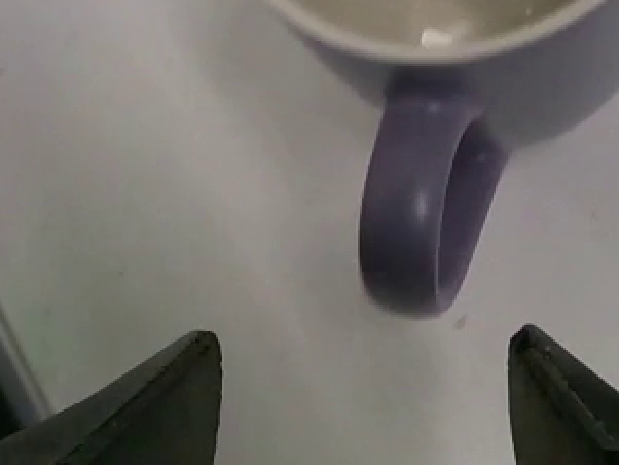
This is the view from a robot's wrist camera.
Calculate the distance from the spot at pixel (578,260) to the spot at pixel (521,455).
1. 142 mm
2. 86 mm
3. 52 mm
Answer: 2
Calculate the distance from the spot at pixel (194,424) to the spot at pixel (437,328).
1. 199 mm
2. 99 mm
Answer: 2
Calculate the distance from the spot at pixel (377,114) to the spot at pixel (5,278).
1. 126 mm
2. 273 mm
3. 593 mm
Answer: 1
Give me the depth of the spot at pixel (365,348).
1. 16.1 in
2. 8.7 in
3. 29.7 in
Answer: 2
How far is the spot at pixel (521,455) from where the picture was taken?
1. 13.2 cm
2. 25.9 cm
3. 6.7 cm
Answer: 1
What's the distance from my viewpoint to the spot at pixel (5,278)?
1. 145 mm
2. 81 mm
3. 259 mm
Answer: 3
